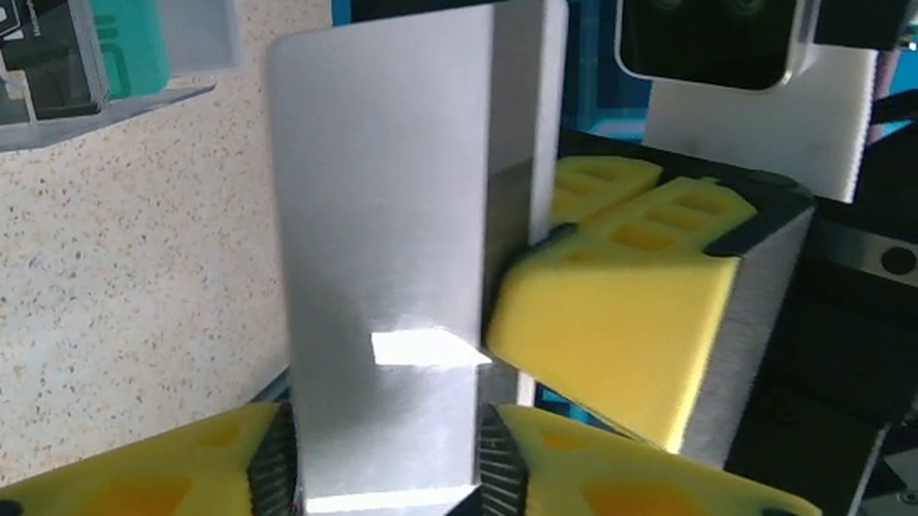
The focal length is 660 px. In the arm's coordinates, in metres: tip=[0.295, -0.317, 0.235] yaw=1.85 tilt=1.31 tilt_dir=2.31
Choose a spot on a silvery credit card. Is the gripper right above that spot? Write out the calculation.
Silvery credit card: pixel (389, 215)
Going straight down, the gripper lands at: (357, 432)
Offset right in the image ≈ -0.004 m
Offset up in the image ≈ 0.031 m
Image right, in the arm's axes = (cos(yaw), sin(yaw)) = (cos(1.85), sin(1.85)) = (-0.276, 0.961)
Image up, in the arm's axes = (-sin(yaw), cos(yaw)) = (-0.961, -0.276)
Move = offset right · image right + offset up · image up = -0.004 · (-0.276, 0.961) + 0.031 · (-0.961, -0.276) = (-0.029, -0.012) m
Target = tip + move = (0.295, -0.317) + (-0.029, -0.012) = (0.266, -0.329) m
Distance to move = √((-0.029)² + (-0.012)²) = 0.031 m
Lined up (within 0.02 m)? 0.031 ≥ 0.02, so no
